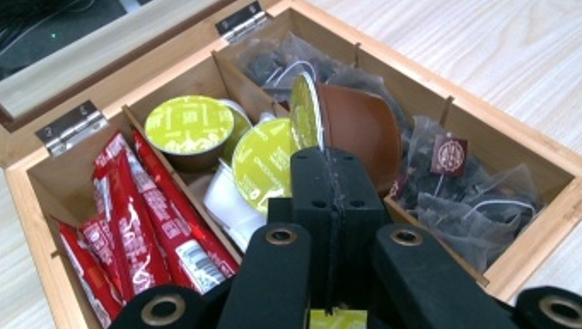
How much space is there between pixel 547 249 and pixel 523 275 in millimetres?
16

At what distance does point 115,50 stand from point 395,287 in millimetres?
422

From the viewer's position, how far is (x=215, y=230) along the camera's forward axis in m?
0.177

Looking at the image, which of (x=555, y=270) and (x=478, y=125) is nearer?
(x=478, y=125)

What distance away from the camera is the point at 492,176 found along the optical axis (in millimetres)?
196

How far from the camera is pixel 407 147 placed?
0.211 metres

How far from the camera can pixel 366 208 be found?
8.0 centimetres

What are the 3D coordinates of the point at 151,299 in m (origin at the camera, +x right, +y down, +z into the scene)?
(-0.023, 0.022, 0.061)

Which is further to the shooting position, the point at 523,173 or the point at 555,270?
the point at 555,270

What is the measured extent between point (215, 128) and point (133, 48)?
83 millimetres

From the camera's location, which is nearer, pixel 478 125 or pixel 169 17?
pixel 478 125

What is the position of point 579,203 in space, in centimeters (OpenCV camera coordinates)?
(12.2, 1.7, 15.6)

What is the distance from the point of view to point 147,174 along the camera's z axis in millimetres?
212

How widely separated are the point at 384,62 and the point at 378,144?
0.095 m

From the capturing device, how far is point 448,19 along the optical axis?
1.131 feet

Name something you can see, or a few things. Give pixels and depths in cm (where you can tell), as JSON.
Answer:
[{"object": "wooden box", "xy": [558, 200], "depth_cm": 15.8}, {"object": "brown capsule", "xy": [355, 126]}]

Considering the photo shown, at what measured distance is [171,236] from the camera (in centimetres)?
18.1

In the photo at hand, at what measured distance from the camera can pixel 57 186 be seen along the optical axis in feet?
0.767
